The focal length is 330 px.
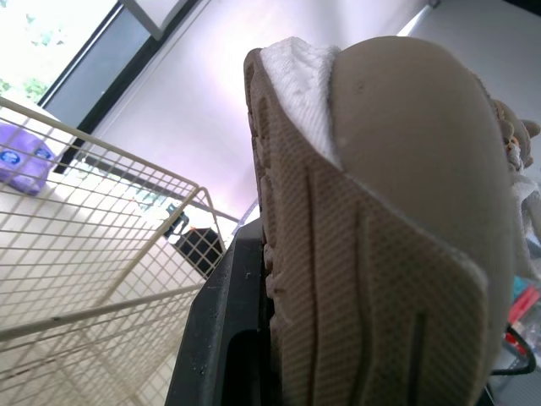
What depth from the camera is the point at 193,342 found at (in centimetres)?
6.0

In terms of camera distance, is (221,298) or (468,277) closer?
(468,277)

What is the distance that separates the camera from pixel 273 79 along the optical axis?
64mm

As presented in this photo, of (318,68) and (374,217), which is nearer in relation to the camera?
(374,217)

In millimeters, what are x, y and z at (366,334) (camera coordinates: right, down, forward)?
(14, 19, 48)

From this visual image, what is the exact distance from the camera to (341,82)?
0.209 ft

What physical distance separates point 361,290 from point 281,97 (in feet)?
0.12

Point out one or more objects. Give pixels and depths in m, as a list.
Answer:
- ribbed sole [380,254]: 0.046 m

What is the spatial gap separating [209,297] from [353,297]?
3.0 cm

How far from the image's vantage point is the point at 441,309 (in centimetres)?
4.5

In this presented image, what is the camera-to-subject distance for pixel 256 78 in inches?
2.68

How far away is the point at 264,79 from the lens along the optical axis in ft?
0.21

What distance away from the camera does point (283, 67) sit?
0.07 metres

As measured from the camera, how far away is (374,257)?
0.05 m

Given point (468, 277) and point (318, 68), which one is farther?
point (318, 68)

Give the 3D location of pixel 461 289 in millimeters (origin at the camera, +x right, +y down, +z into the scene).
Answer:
(25, 12, 44)
